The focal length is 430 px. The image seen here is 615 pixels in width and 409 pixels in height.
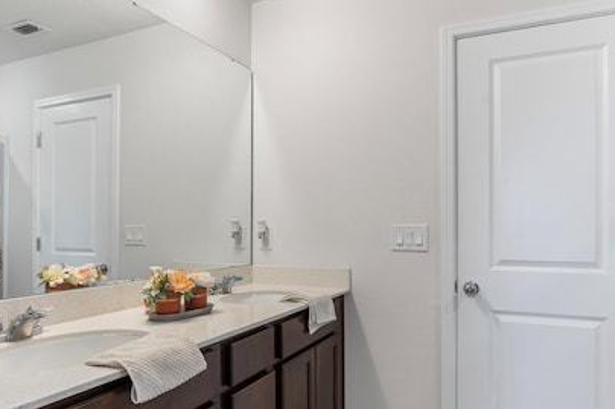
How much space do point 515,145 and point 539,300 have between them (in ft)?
2.16

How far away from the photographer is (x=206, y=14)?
83.6 inches

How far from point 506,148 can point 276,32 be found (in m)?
1.32

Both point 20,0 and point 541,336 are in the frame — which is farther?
point 541,336

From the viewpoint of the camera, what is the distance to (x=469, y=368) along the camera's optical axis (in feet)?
6.02

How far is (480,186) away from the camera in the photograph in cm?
185

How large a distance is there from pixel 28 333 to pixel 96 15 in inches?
44.0

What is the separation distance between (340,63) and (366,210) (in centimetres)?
75

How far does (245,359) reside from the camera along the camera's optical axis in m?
1.40

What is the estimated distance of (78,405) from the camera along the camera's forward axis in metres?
0.90

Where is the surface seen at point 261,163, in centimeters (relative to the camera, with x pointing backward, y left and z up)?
(-236, 24, 22)

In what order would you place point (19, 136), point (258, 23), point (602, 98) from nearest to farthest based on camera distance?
1. point (19, 136)
2. point (602, 98)
3. point (258, 23)

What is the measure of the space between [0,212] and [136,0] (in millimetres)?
960

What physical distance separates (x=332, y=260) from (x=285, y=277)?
0.91 feet

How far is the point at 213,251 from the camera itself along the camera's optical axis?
7.13 ft

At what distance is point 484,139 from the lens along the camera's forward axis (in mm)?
1842

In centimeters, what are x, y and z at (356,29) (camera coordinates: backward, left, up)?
(-213, -25, 85)

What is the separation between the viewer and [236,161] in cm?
232

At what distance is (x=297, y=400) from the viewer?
1.68 metres

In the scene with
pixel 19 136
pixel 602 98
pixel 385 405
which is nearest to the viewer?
pixel 19 136

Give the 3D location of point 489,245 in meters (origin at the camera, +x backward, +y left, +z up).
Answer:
(-1.82, -0.79, -0.18)

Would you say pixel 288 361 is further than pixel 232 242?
No

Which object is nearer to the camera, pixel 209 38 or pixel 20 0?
pixel 20 0
